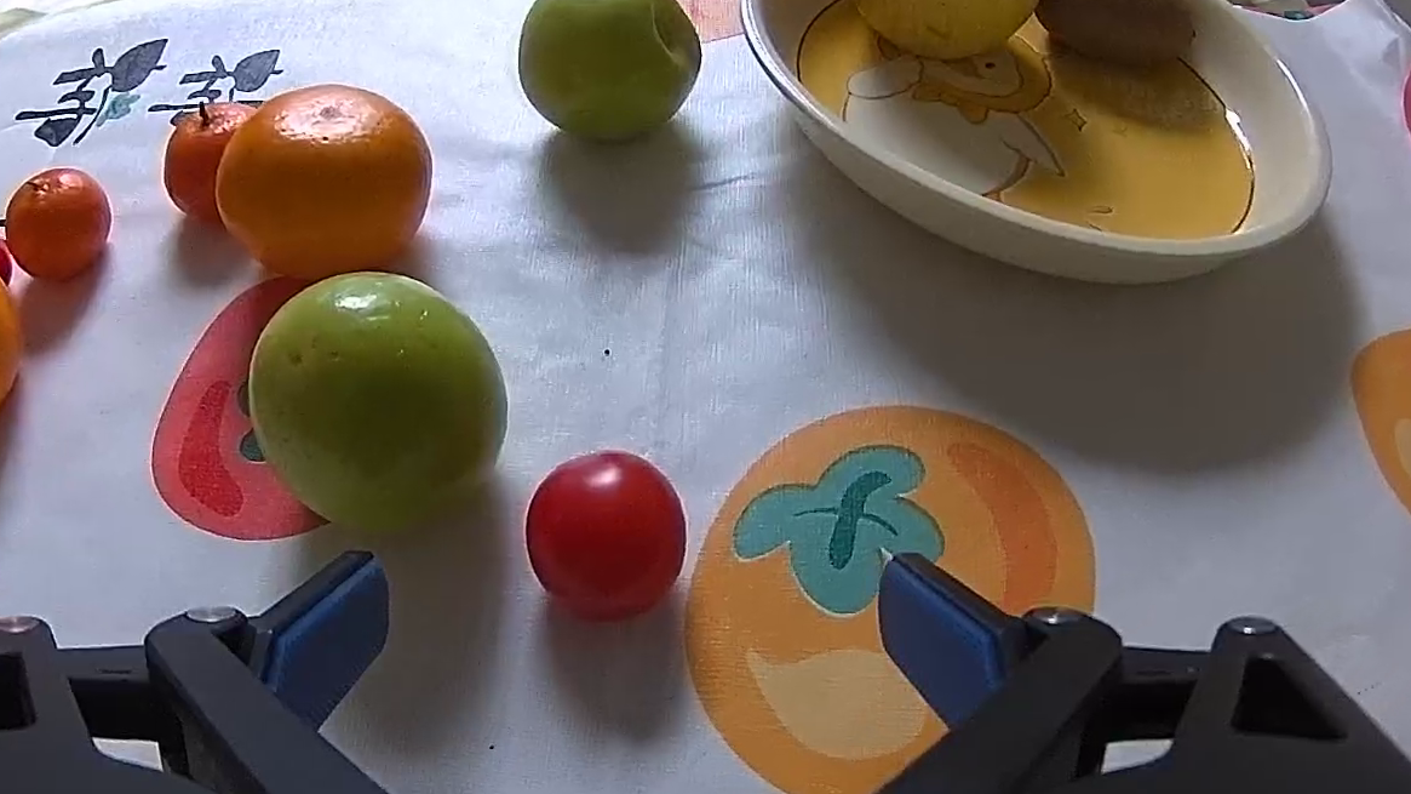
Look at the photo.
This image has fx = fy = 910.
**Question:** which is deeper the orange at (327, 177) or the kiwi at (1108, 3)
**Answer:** the kiwi

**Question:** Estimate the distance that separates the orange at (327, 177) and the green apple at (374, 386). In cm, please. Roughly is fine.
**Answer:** approximately 8 cm

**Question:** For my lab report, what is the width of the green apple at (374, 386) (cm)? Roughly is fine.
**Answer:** approximately 5 cm

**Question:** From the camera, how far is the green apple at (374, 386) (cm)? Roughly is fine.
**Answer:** approximately 17 cm

